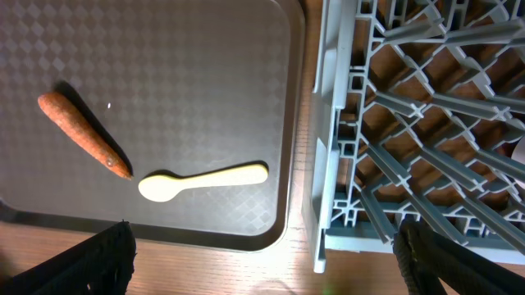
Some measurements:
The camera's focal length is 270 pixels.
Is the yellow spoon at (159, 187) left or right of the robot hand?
left

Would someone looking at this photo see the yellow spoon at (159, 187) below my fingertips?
no

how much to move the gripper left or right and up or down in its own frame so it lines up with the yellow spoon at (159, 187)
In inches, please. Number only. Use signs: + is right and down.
-4.8, 4.2

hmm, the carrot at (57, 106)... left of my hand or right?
left

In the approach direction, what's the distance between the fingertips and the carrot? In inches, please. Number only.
7.9

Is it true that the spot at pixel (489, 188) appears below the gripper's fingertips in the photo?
no

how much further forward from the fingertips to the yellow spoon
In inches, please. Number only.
7.8

